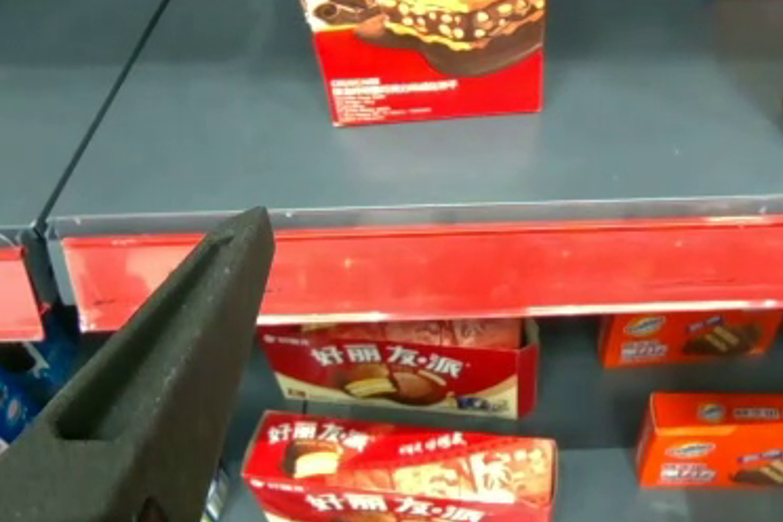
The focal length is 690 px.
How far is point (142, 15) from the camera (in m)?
0.375
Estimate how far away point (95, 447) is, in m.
0.072
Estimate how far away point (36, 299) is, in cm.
27.1
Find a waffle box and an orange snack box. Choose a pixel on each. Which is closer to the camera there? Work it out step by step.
Waffle box: at (428, 489), depth ≈ 50.0 cm
Orange snack box: at (723, 440), depth ≈ 55.9 cm
Comparison: 50.0 < 55.9
Closer to the camera: waffle box
